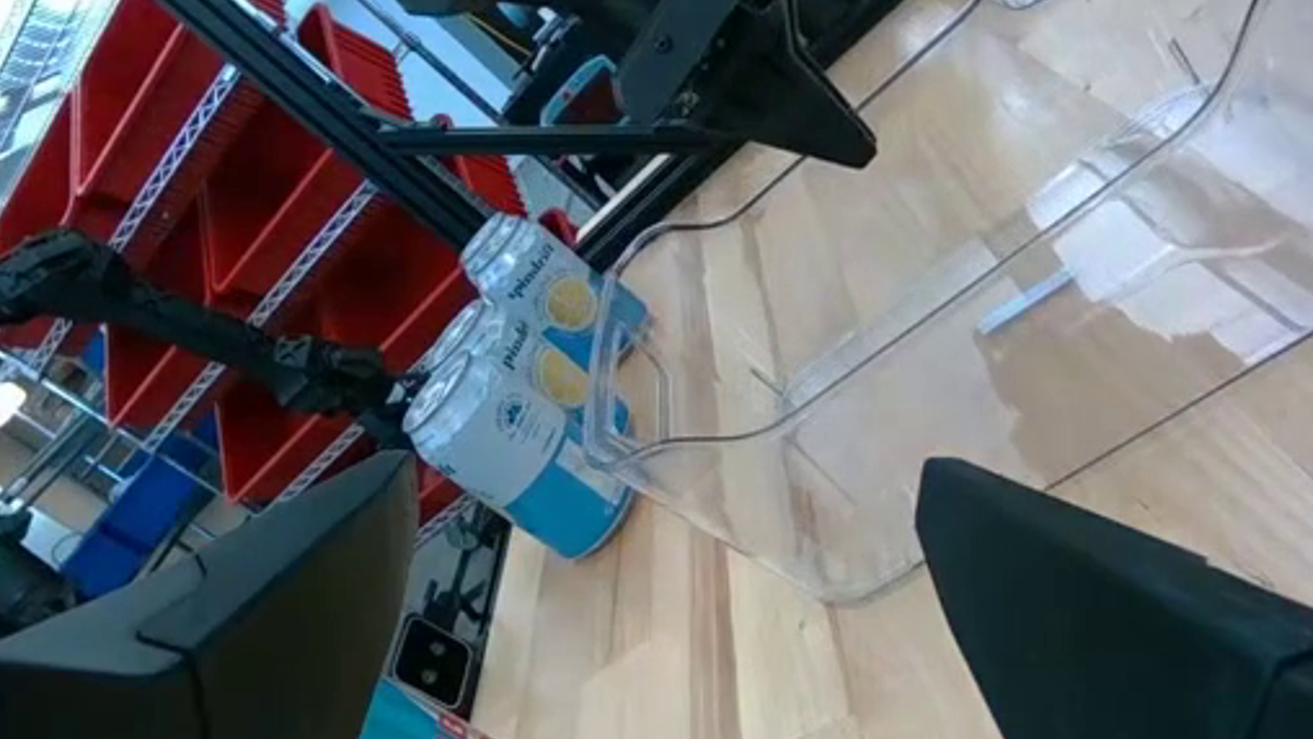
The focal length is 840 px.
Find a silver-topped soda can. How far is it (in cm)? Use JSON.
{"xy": [494, 435], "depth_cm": 42.7}
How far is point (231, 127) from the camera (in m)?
1.705
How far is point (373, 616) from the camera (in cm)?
9.0
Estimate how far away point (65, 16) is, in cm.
337.0
